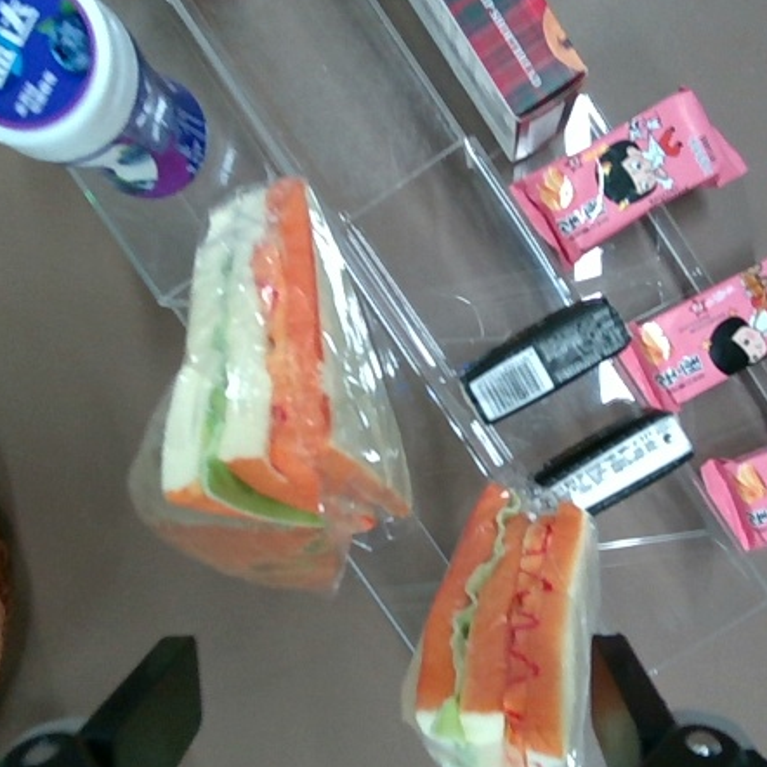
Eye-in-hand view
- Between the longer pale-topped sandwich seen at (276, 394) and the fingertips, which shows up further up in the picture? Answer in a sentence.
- In the picture, the longer pale-topped sandwich seen at (276, 394) appears further up.
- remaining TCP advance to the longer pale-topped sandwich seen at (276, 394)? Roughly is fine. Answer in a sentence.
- For the fingertips to be even with the longer pale-topped sandwich seen at (276, 394), the arm must advance 2 inches.
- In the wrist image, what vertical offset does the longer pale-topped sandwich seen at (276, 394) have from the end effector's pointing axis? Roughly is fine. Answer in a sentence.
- To bring the jaws onto the longer pale-topped sandwich seen at (276, 394) vertically in the wrist view, the gripper should travel 2 inches up.
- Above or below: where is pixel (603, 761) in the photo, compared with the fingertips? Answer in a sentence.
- In the photo, pixel (603, 761) is below the fingertips.
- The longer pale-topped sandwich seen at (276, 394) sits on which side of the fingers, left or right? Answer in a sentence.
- The longer pale-topped sandwich seen at (276, 394) is positioned to the gripper's left.
